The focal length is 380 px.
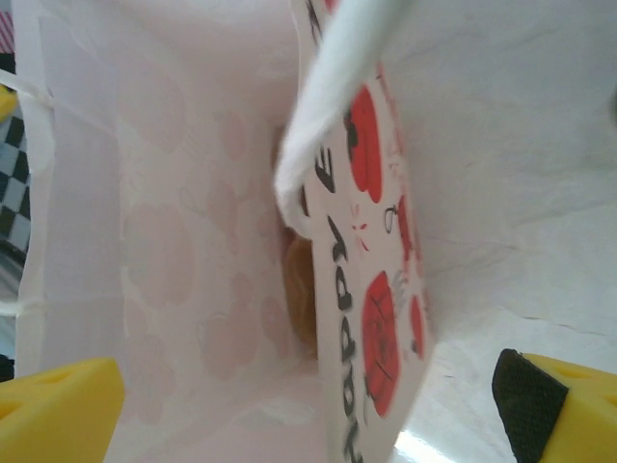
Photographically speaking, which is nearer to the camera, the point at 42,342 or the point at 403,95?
the point at 42,342

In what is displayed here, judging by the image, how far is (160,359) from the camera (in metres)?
0.190

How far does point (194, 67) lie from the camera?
25.1 centimetres

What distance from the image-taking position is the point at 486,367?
0.968 ft

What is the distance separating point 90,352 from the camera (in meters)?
0.149

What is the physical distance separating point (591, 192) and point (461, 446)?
8.59 inches

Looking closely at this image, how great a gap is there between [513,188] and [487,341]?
123 mm

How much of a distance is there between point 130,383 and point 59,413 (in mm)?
111

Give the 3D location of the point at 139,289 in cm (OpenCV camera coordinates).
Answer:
(-7.9, 2.7, 18.2)

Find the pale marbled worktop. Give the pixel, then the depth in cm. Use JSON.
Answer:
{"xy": [522, 192], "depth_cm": 29.6}

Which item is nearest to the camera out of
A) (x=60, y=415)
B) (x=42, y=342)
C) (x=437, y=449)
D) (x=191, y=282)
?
(x=60, y=415)

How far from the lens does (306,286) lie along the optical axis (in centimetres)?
33.3

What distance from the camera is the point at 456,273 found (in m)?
0.310

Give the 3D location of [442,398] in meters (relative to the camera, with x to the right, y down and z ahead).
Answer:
(0.112, 0.135, 0.306)

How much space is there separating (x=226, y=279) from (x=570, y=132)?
27.8 cm

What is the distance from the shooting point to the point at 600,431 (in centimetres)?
6.2

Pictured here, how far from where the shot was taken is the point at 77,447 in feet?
0.251

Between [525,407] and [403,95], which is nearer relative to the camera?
[525,407]

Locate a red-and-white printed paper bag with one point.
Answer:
(376, 317)
